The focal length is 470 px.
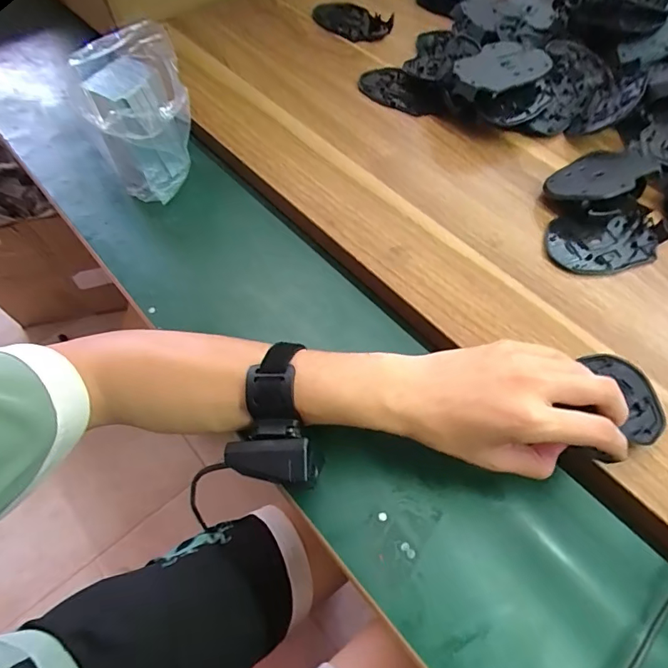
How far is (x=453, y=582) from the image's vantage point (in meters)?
0.33

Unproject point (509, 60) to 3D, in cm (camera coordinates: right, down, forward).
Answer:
(19.5, -30.4, 53.4)

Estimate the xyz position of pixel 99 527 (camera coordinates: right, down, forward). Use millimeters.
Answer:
(-524, 432, 1041)

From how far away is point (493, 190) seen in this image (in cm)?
50.8

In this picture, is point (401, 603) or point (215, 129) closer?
point (401, 603)

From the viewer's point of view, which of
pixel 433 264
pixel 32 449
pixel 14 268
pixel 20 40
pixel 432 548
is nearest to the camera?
pixel 32 449

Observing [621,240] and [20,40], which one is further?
[20,40]

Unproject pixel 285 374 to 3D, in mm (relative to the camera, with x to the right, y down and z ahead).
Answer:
(-34, 29, 332)

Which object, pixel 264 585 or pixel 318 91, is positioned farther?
pixel 318 91

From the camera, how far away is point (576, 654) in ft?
1.01

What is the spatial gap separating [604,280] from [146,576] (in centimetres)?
53.5

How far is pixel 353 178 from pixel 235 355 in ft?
0.77

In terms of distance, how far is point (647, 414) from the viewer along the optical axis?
1.160ft

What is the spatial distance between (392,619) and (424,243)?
311 mm

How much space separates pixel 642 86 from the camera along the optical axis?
520mm

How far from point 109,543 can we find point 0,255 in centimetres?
66.4

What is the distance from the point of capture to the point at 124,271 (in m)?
0.46

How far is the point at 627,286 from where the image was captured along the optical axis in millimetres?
433

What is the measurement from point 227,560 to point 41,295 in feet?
3.01

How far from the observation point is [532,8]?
680 mm

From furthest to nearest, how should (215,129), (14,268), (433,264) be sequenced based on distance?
(14,268) → (215,129) → (433,264)

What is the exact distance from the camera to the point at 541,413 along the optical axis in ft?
0.93

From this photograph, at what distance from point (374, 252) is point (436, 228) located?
0.07 meters
